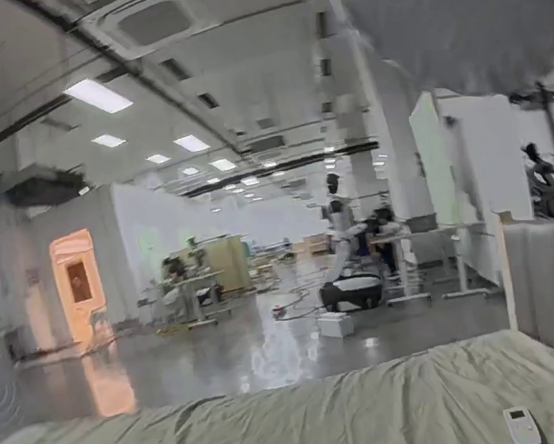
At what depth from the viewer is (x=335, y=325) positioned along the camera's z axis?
3.331 m

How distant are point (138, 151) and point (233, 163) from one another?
2.100 m

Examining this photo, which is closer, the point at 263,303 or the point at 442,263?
the point at 442,263

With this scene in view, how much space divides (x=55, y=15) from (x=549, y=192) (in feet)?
19.292

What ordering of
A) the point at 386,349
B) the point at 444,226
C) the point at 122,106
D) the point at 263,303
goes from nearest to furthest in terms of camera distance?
1. the point at 386,349
2. the point at 444,226
3. the point at 122,106
4. the point at 263,303

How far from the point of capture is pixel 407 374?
1.005 metres

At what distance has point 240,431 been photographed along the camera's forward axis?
89.5 cm

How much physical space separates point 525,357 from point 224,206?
24.961 ft

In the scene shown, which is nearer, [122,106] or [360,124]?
[122,106]

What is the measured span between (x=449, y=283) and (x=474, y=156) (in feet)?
5.466

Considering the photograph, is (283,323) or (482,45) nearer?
(482,45)

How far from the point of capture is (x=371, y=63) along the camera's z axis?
625.9 cm

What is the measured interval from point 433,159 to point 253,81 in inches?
217.44

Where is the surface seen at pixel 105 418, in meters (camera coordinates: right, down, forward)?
(-0.620, 0.679, 1.184)

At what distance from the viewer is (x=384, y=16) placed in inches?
46.63

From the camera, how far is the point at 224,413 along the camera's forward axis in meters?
1.034

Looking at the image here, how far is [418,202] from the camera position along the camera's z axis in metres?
5.881

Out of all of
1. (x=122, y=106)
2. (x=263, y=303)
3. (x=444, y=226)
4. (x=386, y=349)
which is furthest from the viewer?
(x=263, y=303)

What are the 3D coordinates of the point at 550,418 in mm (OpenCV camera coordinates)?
(542, 342, 573)

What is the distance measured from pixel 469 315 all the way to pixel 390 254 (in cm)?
260.1

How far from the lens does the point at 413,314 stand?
3.491 meters

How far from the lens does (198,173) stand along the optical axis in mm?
8446

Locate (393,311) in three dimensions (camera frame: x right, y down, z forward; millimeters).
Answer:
(1203, 874, 3818)
